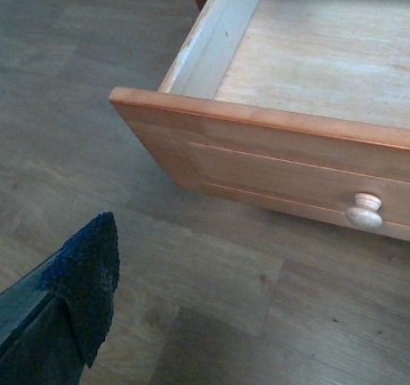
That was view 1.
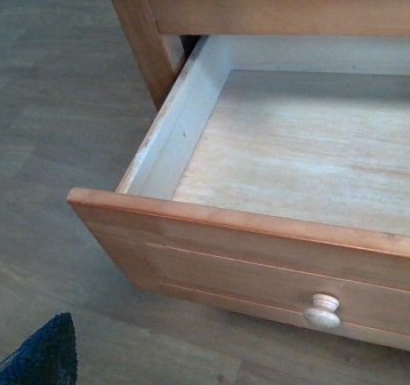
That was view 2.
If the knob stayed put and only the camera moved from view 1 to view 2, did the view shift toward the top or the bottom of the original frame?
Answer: The top
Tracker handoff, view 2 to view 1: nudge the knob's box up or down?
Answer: Up
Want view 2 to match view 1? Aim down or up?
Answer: Down
